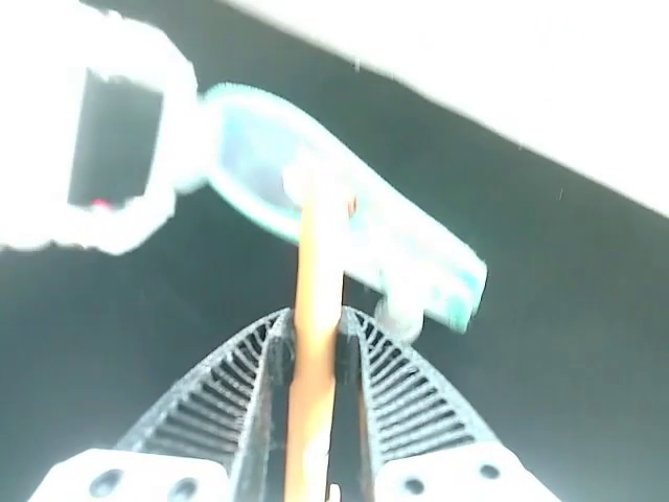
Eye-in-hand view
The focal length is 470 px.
How far off is the spot at pixel (x=235, y=74) from the slim orange pencil at (x=315, y=252) (m)?

0.40

Is the slim orange pencil at (x=315, y=252) nearer to the camera than the spot at pixel (x=235, y=74), or the other way round?

slim orange pencil at (x=315, y=252)

Estimate the distance between the camera and the spot at pixel (x=21, y=327). [m]

0.35

If I'm looking through this camera, how far away is the spot at pixel (x=429, y=167) (m)?

0.43

depth from camera for the spot at pixel (x=382, y=366)
[m]

0.12

Tell me the distance between the camera and the spot at pixel (x=39, y=261). [m]

0.38

Judging from the image, how far is the spot at pixel (x=429, y=167) from the spot at pixel (x=293, y=358) (m)?

0.33

